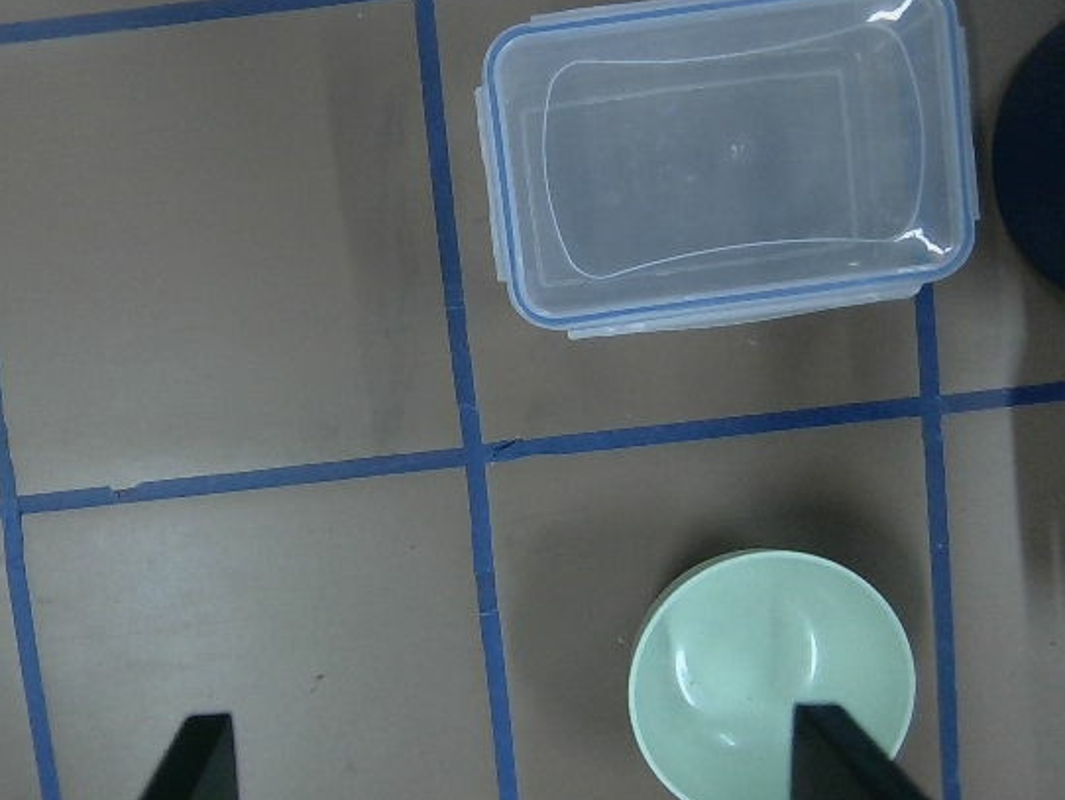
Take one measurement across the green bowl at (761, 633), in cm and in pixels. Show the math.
Actual size ≈ 13.6 cm
Edges: (647, 757), (885, 601)
Size in the image = sqrt((885 - 647)^2 + (757 - 601)^2) = 285 px
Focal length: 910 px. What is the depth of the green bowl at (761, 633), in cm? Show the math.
Depth = focal length * actual size / size in the image = 910 * 13.6 / 285 = 43.4 cm
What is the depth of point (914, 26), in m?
0.38
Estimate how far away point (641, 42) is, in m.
0.38
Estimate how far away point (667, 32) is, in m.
0.38
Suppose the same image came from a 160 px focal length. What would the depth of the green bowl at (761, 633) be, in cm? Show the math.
Depth = focal length * actual size / size in the image = 160 * 13.6 / 285 = 7.6 cm
